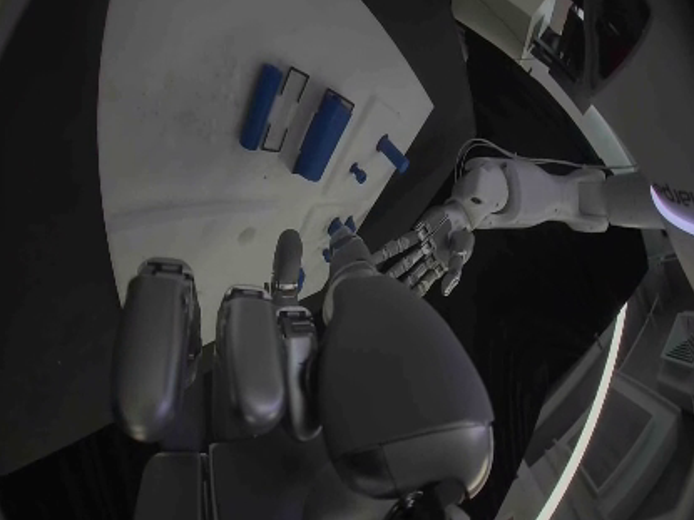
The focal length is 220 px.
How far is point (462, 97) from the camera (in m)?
0.353
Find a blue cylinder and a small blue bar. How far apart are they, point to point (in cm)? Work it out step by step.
Blue cylinder: at (383, 144), depth ≈ 26.4 cm
Small blue bar: at (270, 81), depth ≈ 12.9 cm
Offset across the image ≈ 11.8 cm
Depth offset = 26.4 − 12.9 = 13.5 cm
Straight-line distance = √(offset across the image² + depth offset²) = √(11.8² + 13.5²) = 17.9 cm
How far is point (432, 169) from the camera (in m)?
0.519
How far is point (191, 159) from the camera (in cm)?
14.3
